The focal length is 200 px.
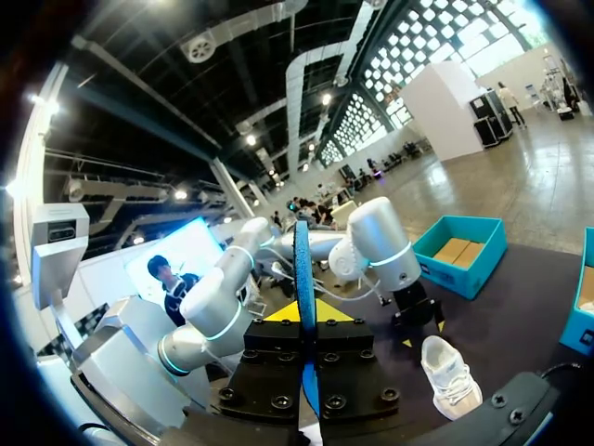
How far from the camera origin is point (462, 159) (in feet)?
12.719

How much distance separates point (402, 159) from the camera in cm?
703.6

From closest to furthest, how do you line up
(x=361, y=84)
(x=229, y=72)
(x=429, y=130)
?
(x=229, y=72)
(x=429, y=130)
(x=361, y=84)

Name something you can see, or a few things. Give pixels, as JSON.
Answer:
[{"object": "insole", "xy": [304, 270]}]

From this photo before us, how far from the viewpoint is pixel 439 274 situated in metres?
0.622

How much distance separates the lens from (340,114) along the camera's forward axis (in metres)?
7.572

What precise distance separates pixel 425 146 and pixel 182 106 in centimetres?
799.3

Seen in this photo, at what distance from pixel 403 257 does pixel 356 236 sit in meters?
0.105

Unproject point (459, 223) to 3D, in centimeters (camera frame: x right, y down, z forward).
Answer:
(70.6, -2.4, 72.5)

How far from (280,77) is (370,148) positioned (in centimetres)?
467.9

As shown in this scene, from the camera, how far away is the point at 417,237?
2.628m

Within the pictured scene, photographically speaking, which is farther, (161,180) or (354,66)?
(354,66)

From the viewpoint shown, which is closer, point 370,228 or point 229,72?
point 370,228

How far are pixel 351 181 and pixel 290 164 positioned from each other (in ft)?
8.551

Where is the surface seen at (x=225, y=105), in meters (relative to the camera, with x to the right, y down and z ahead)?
(-2.355, -3.443, 4.322)

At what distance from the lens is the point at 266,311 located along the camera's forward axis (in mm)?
3540

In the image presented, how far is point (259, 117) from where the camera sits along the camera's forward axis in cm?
552.5

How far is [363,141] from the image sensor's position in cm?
762.6
